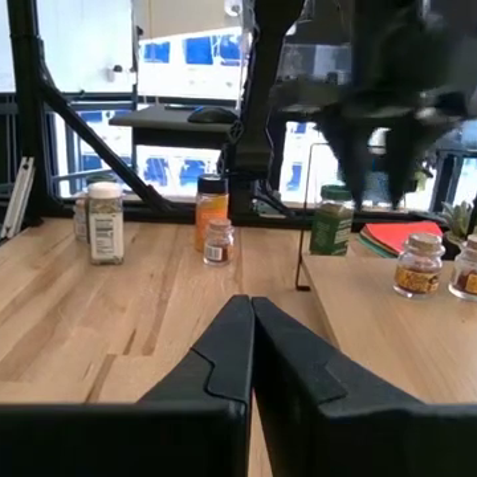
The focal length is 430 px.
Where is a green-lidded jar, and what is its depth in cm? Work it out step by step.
Position in the image: (333, 211)
Opposite edges: (314, 216), (351, 224)
Size in the image = √((351 − 314)² + (224 − 216)²) = 38 px
Actual size ≈ 5.4 cm
Depth = focal length × actual size ÷ size in the image = 430 × 5.4 ÷ 38 = 61.1 cm
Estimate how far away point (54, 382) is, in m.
0.36
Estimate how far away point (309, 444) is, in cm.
6.1
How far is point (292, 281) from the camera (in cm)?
55.9
